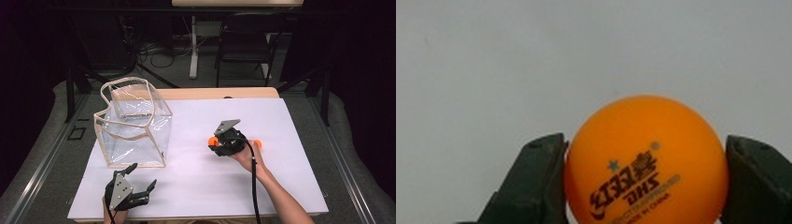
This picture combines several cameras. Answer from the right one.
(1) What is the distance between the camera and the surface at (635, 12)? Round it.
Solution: Maybe 0.22 m.
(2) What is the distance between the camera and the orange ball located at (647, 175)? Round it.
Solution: Maybe 0.07 m.
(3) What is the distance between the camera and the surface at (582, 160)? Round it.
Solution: Maybe 0.08 m.
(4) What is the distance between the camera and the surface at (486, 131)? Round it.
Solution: Maybe 0.18 m.
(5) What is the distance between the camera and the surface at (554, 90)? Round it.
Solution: Maybe 0.19 m.
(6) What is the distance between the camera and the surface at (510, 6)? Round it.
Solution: Maybe 0.21 m.
